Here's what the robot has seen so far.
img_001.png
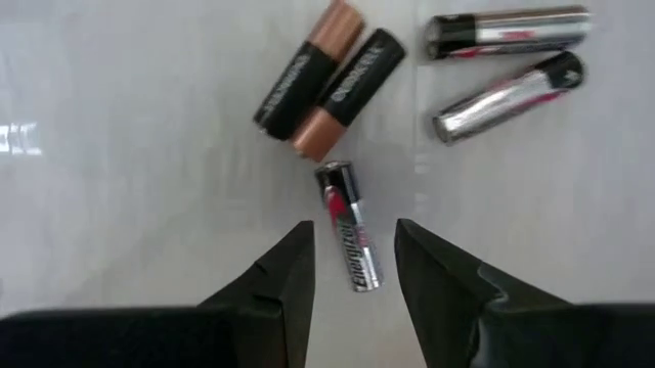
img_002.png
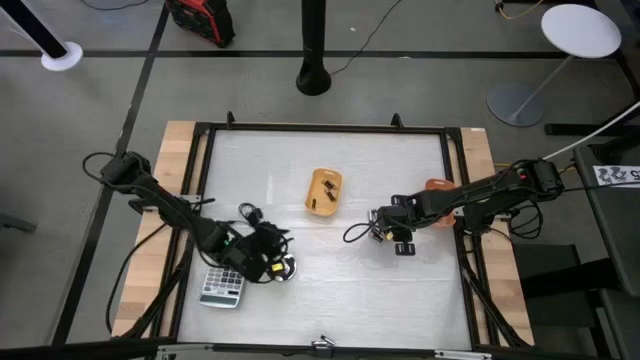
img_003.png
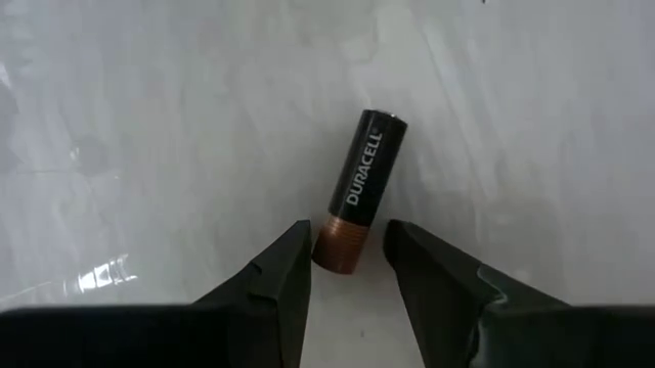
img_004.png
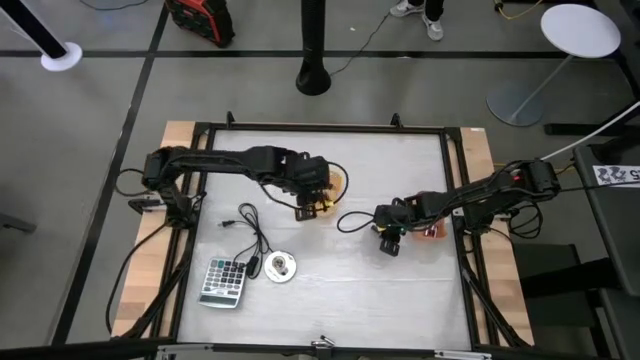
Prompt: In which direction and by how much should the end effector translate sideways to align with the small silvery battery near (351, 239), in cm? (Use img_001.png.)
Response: left 0.1 cm

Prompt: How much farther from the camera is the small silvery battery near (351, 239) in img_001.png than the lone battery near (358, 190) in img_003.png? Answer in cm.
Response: 2.9 cm

